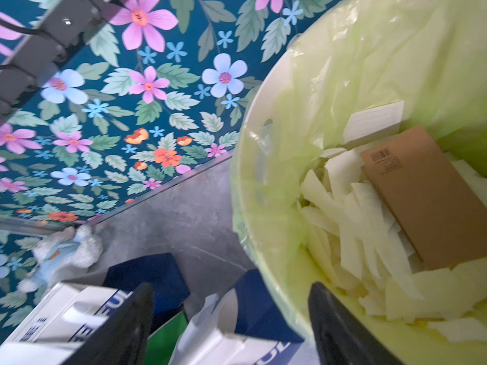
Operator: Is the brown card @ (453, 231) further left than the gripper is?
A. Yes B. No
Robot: B.
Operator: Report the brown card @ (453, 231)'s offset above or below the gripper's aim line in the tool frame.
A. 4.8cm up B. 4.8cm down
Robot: B.
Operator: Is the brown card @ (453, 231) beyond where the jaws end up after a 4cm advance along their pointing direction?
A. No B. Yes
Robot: B.
